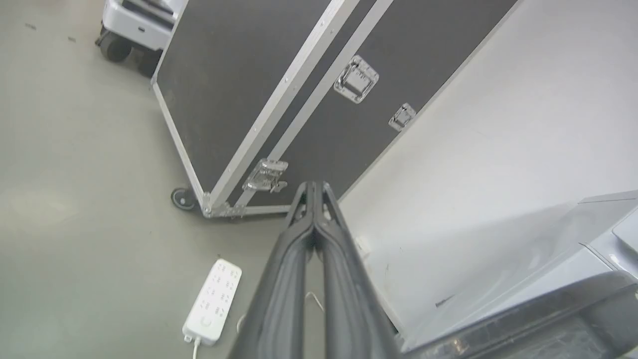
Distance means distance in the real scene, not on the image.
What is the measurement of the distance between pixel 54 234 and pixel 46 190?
15.0 cm

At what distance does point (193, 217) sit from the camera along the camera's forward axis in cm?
92.7

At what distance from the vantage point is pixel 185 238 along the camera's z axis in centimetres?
84.0

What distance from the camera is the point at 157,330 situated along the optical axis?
58.5 centimetres

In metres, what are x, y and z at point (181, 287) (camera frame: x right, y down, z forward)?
(-0.399, 0.333, 0.703)

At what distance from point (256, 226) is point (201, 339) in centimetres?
53.1

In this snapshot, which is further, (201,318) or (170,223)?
(170,223)

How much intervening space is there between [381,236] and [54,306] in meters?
1.09

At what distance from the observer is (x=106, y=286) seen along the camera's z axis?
0.58 metres

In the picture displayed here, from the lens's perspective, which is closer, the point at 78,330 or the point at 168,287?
the point at 78,330

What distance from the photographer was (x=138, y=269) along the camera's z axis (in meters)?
0.66

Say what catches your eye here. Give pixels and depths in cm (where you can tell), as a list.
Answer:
- white power strip (211,301): 69.7 cm
- wheeled black flight case (239,74)

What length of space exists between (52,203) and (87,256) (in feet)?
0.63

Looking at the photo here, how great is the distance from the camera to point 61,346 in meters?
0.45

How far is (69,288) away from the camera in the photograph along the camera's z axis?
21.00 inches

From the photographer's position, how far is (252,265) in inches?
36.30

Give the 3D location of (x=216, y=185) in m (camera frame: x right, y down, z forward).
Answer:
(-0.326, 0.038, 0.782)

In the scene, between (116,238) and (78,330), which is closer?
(78,330)
